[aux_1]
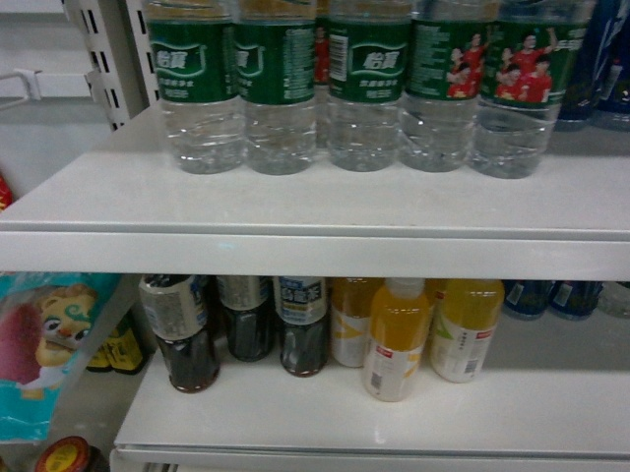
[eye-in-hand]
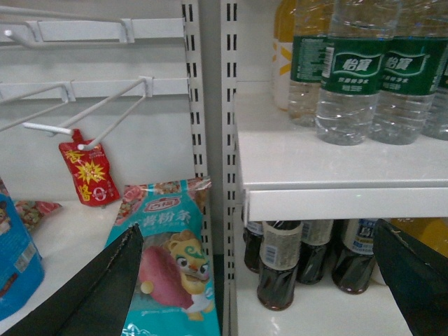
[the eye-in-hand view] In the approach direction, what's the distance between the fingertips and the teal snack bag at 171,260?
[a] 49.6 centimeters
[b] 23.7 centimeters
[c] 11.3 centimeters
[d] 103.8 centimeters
[b]
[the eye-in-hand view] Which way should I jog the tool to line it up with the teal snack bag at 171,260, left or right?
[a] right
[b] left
[b]
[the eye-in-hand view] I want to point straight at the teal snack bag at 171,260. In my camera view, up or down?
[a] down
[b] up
[a]
